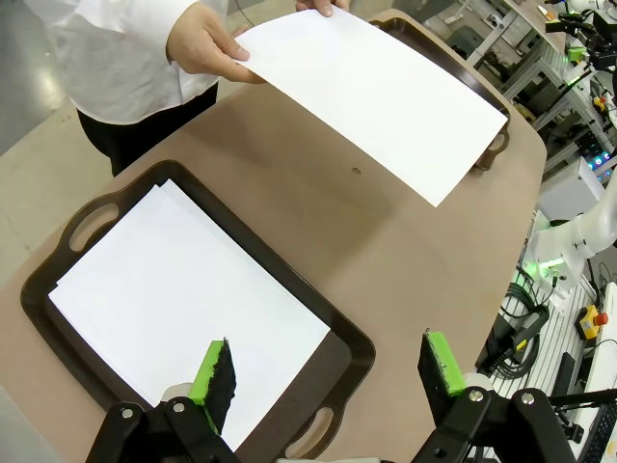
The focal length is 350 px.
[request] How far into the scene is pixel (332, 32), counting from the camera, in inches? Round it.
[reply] Looks like 14 in.
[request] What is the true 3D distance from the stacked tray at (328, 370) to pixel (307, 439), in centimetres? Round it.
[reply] Around 10 cm, point to point.
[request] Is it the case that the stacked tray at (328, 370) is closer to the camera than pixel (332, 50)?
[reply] No
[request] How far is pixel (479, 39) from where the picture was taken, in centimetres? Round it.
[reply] Estimated at 203 cm.
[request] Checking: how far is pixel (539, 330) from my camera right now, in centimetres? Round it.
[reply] Depth: 71 cm.
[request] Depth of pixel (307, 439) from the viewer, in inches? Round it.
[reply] Approximately 16 in.
